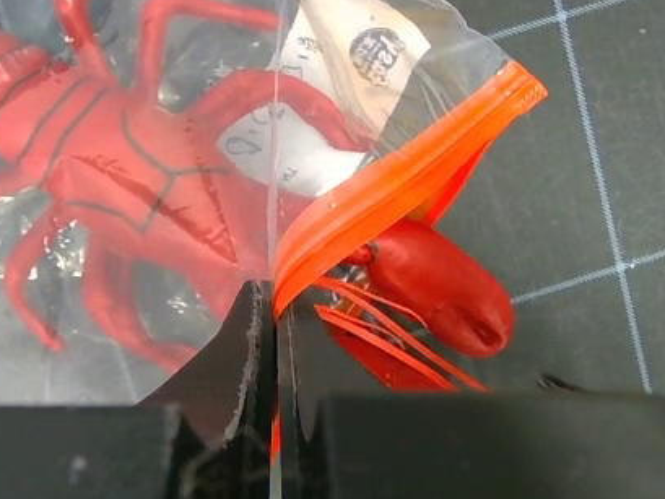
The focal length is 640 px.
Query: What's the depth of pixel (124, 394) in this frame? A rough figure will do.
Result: 26 centimeters
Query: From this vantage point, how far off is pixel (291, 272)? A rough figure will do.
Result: 13 centimeters
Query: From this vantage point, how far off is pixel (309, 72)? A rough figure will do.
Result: 25 centimeters
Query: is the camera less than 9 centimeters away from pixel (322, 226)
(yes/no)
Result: No
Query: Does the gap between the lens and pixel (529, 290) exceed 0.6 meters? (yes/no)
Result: No
